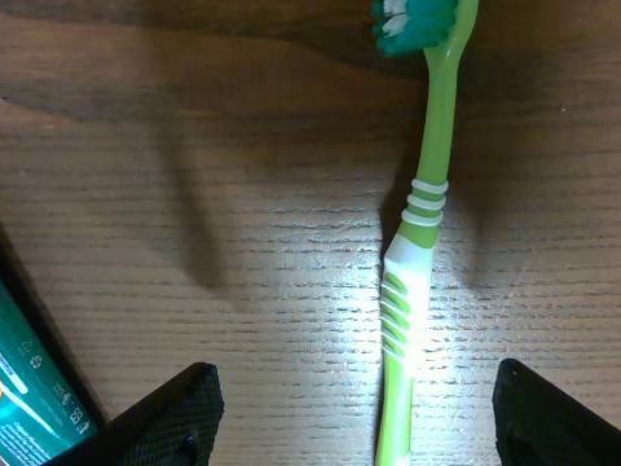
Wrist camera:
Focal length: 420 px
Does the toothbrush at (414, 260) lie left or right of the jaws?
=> Right
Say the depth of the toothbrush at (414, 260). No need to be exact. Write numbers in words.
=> One hundred millimetres
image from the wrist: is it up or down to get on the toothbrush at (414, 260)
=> Up
